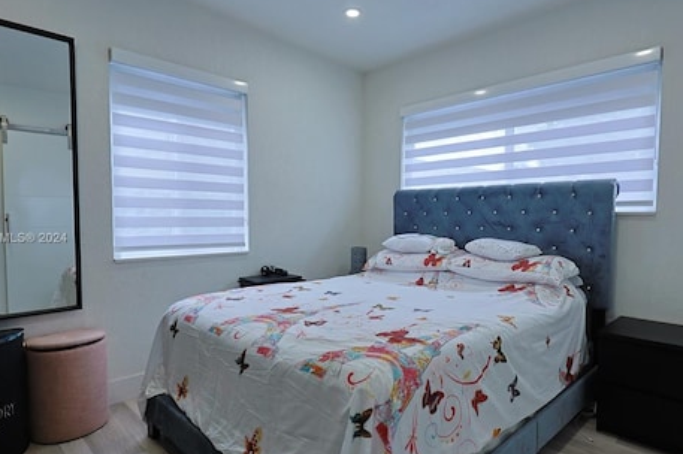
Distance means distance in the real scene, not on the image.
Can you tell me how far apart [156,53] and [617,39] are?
120 inches

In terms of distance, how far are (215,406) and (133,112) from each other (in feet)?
6.79

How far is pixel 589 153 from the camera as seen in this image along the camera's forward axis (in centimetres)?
276

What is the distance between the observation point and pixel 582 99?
2.78m

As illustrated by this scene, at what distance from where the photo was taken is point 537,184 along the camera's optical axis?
2.86 meters

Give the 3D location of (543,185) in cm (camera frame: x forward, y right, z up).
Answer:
(282, 142, 29)

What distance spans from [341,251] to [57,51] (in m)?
2.62

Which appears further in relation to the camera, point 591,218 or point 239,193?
point 239,193

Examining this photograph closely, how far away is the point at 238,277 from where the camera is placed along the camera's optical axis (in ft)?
10.6

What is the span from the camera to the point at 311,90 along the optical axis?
12.2 feet

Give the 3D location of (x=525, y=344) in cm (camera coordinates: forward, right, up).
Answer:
(175, 81, -52)

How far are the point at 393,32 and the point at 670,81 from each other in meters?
1.90

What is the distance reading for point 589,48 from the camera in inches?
107

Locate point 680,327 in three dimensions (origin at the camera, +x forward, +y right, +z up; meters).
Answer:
(2.27, 1.97, -0.59)

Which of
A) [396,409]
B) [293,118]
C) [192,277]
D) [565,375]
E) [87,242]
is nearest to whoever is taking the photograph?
[396,409]

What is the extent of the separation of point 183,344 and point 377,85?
3.10 metres

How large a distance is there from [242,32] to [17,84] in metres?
1.56

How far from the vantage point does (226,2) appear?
2905mm

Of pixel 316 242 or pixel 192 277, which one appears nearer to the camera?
pixel 192 277

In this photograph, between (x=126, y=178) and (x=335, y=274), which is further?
(x=335, y=274)

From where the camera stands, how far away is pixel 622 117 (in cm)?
262

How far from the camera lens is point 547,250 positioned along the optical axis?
277 cm

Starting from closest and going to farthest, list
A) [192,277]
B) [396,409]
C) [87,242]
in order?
[396,409], [87,242], [192,277]
